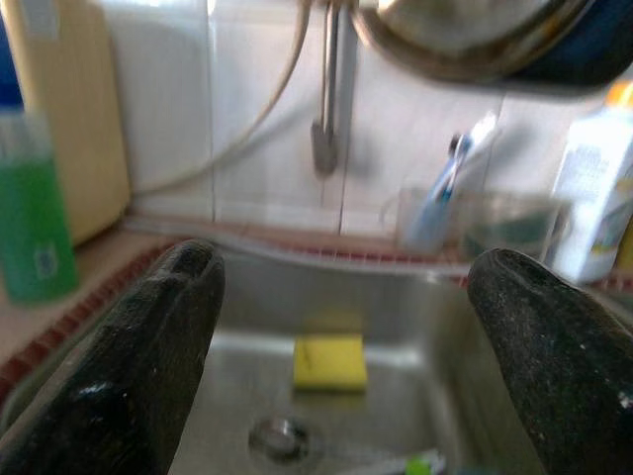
farther one between the point at (94, 318) and the point at (452, 94) - the point at (452, 94)
est. distance the point at (117, 293) to the point at (452, 94) - 465 millimetres
more distant: the point at (117, 293) or the point at (552, 294) - the point at (117, 293)
the point at (290, 376) camera depth - 523 millimetres
deeper of the point at (472, 223) and the point at (249, 199) - the point at (249, 199)
